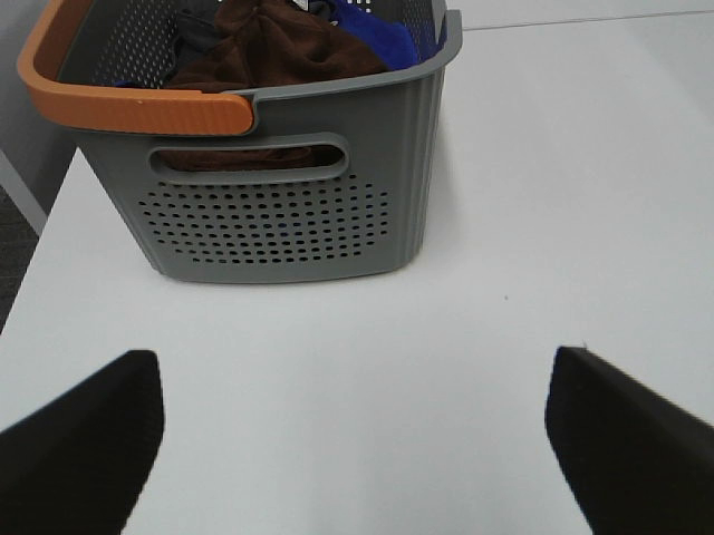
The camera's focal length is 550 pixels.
Query: Let me check the distance from the orange handle at (134, 110) to the blue cloth at (374, 27). (in centimeters) Round it. Say it as you would aloud.
Result: thirty-four centimetres
Query: Taking depth into account, what's the distance between point (128, 96) and point (559, 60)? (in centimeters) Round it. Say it as you would aloud.
Result: fifty-two centimetres
Query: Please report the distance between the lens and the orange handle at (134, 110). (in centimeters) Round it. Say it as you would aloud.
Result: thirty centimetres
Query: Is it point (128, 96) or point (482, 167) that's closer to the camera?
Result: point (128, 96)
